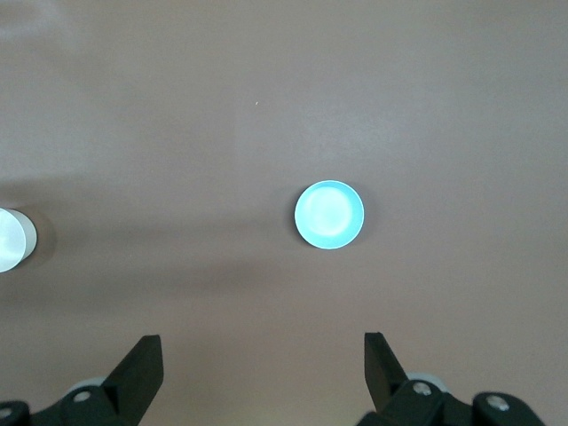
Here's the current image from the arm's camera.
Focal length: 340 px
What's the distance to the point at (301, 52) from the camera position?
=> Around 60.6 cm
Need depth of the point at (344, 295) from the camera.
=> Around 66.1 cm
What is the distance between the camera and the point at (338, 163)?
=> Around 62.9 cm
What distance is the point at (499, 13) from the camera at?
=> Around 59.2 cm
